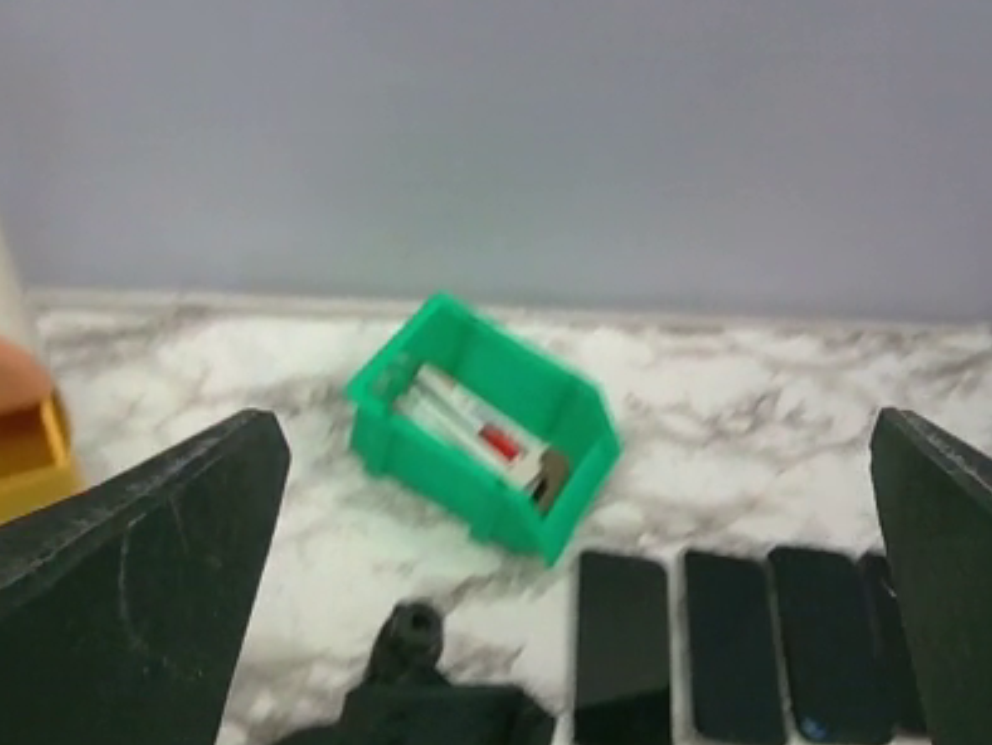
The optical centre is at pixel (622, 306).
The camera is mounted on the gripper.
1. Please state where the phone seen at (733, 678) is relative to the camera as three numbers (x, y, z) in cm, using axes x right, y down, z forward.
[7.7, 25.8, 68.4]
